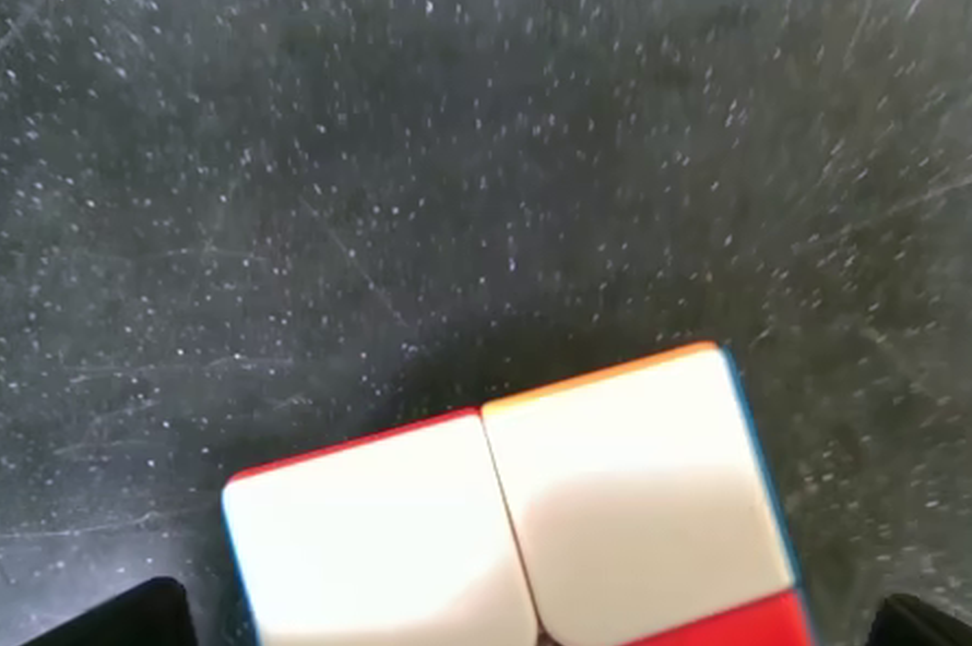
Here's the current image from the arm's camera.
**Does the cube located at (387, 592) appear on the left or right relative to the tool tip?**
Left

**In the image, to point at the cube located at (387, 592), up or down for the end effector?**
Up

